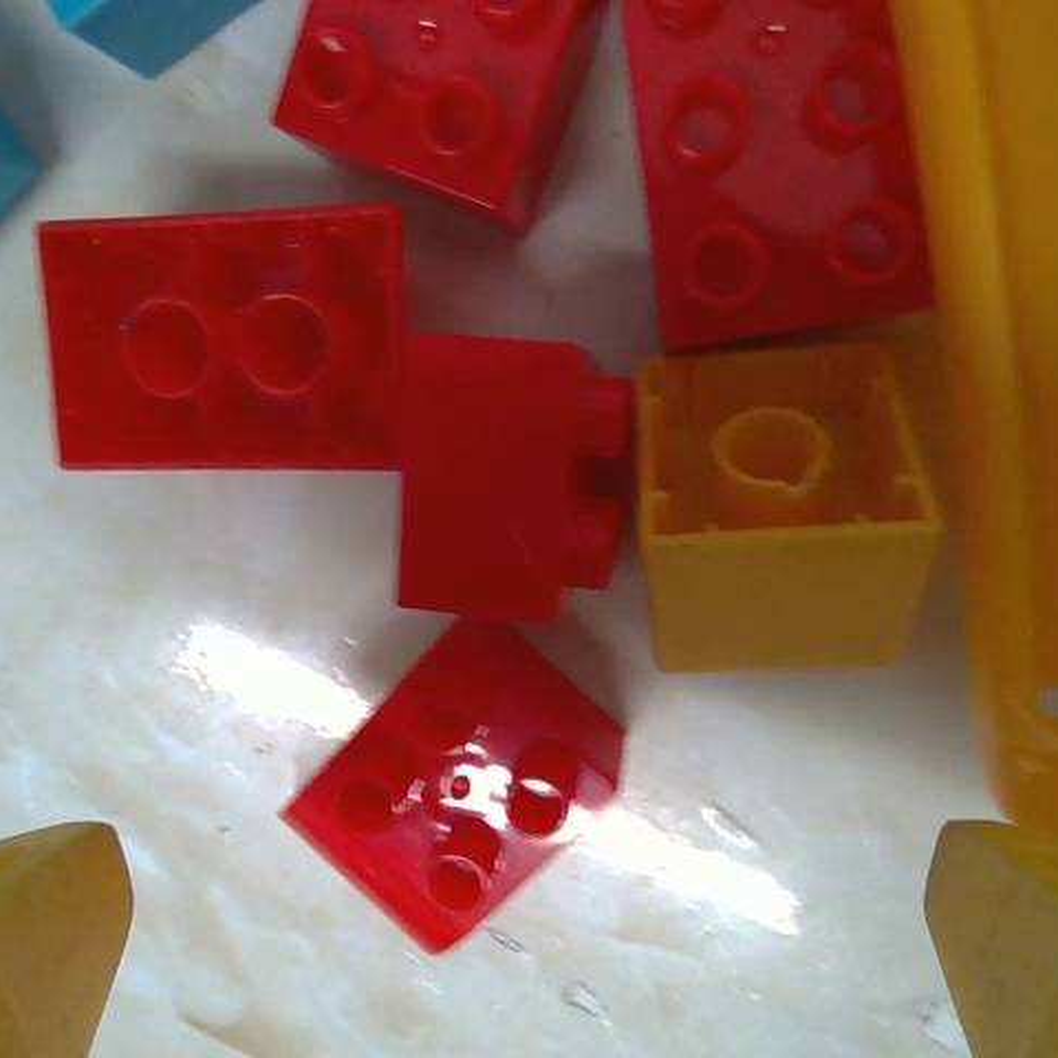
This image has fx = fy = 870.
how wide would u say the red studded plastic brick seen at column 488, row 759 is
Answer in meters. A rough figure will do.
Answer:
0.03 m.
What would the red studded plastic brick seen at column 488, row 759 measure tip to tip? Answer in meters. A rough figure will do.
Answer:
0.04 m.
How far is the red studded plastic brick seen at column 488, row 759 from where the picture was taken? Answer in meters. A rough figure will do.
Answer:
0.12 m.
